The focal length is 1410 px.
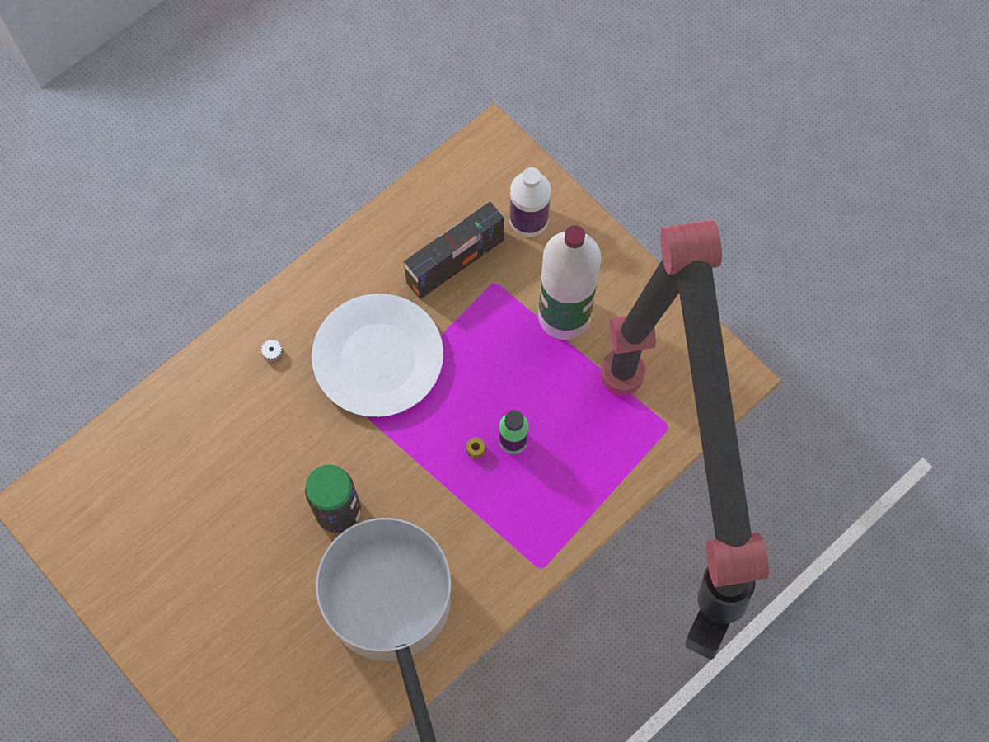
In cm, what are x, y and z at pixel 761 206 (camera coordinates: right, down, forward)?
(58.7, -36.1, 309.7)

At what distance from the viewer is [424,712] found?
200.8 cm

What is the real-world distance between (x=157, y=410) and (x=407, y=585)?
19.83 inches

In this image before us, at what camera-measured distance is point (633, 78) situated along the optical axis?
10.522ft

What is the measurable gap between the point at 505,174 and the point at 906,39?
4.238 ft

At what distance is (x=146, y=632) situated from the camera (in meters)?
2.177

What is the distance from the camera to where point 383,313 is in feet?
7.707

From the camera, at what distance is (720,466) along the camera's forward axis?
1.610m

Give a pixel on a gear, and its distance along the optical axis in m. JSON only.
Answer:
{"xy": [272, 351], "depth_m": 2.312}

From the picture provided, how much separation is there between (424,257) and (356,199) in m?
0.847

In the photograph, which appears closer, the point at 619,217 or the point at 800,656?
the point at 800,656

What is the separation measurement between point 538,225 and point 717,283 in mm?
775

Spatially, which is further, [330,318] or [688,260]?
[330,318]

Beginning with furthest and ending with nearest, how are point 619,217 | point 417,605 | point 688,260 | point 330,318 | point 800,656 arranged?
point 619,217 > point 800,656 > point 330,318 > point 417,605 > point 688,260

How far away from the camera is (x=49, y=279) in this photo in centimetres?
303.4

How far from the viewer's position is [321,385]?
2292 millimetres

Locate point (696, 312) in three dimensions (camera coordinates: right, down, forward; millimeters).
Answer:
(231, -66, 1611)

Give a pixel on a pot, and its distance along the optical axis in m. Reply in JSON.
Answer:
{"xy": [387, 598], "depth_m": 2.192}

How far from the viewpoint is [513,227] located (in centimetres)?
240.5
